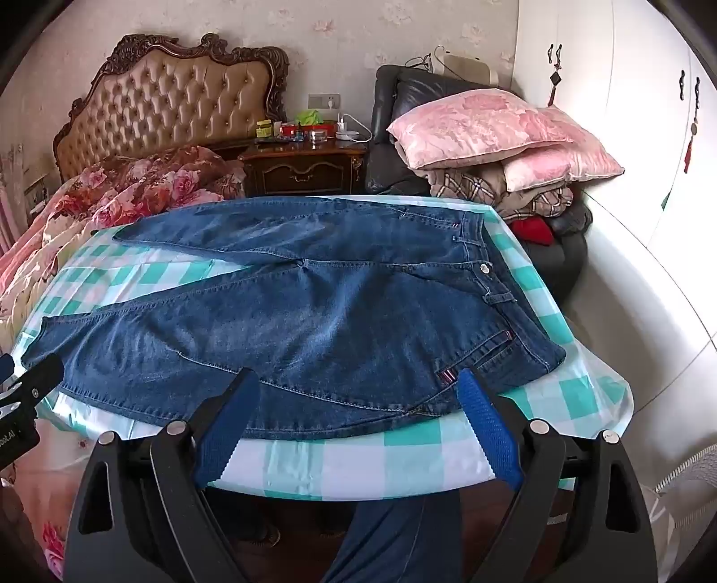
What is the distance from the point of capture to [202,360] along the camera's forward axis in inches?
11.79

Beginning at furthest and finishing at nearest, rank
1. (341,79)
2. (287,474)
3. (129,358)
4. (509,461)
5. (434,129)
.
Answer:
(341,79) → (434,129) → (129,358) → (287,474) → (509,461)

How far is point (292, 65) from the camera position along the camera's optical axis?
3.528 feet

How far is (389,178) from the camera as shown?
785 millimetres

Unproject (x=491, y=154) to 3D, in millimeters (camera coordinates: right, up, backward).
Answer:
(395, 434, -690)

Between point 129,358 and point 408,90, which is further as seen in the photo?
point 408,90

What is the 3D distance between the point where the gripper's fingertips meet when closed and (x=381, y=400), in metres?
0.159

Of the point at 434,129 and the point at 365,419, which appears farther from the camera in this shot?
the point at 434,129

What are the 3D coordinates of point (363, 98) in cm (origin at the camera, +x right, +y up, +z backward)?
(1.4, 109.8, -124.5)

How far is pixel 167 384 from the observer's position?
0.269 m

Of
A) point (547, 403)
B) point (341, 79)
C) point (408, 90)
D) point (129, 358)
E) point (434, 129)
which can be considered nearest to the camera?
point (547, 403)

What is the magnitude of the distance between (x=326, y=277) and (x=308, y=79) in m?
1.403

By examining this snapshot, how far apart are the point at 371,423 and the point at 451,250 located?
314mm

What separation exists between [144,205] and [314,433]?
1042 mm

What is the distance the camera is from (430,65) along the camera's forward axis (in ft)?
3.194

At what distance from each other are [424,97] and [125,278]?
1.249 meters

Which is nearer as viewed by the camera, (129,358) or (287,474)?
(287,474)

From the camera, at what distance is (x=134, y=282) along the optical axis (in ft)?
1.352

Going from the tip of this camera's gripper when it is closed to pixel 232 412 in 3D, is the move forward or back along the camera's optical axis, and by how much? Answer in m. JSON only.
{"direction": "back", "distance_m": 0.046}

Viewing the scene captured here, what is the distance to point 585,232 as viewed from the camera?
0.823m

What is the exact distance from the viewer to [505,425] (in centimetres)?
7.2

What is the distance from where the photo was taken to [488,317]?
34.3 centimetres

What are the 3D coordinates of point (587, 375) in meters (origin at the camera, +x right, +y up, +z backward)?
(0.305, -0.103, -0.271)

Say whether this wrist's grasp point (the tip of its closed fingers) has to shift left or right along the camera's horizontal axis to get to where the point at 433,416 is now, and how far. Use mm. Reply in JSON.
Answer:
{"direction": "right", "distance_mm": 72}

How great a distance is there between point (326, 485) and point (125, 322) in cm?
39.6

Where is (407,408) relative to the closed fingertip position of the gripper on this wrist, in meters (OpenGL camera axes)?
(0.046, -0.074, -0.134)

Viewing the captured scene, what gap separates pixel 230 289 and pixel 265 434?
233 millimetres
